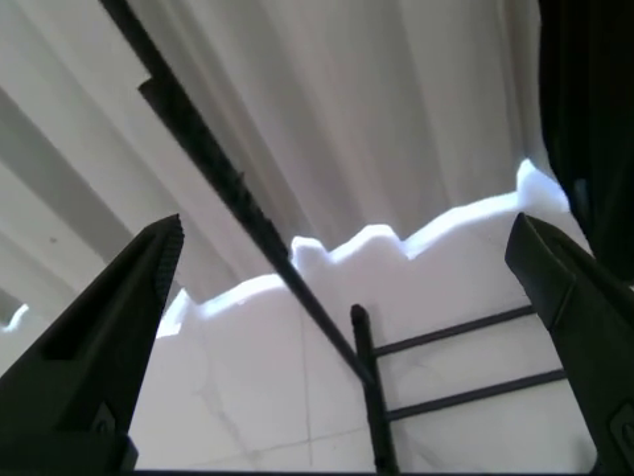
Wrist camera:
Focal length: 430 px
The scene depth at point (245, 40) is 80.9 cm.
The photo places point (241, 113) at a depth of 92.2 cm.
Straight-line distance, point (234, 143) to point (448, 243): 55.8 cm.
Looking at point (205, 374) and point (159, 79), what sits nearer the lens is point (159, 79).
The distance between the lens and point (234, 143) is 96.1 cm.
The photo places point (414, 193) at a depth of 106.4 cm.
